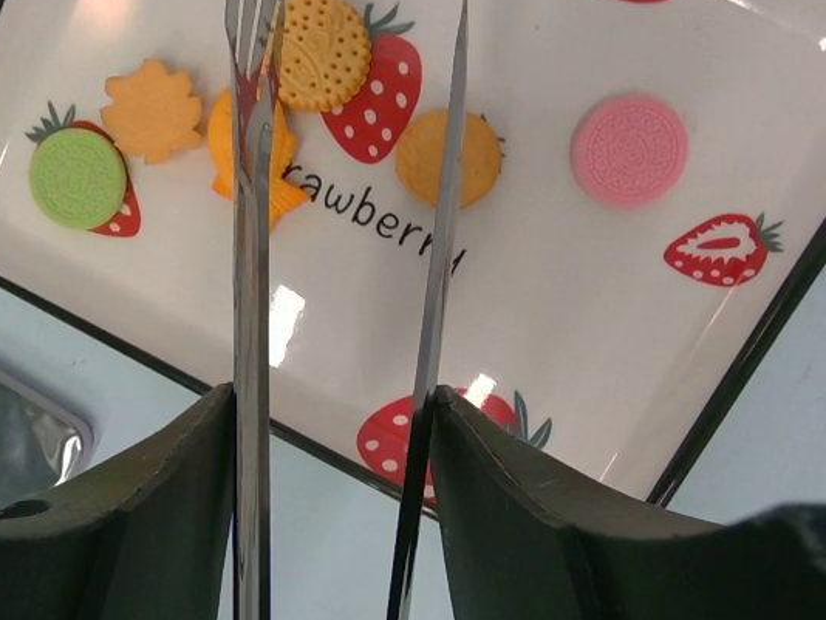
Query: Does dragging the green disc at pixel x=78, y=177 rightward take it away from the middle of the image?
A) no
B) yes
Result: A) no
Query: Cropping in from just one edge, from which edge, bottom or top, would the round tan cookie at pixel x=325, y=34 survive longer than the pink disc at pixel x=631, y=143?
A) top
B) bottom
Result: B) bottom
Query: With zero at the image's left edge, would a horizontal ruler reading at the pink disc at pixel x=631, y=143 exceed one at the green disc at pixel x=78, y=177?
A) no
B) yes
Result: B) yes
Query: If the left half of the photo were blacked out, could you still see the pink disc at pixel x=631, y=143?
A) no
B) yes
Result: B) yes
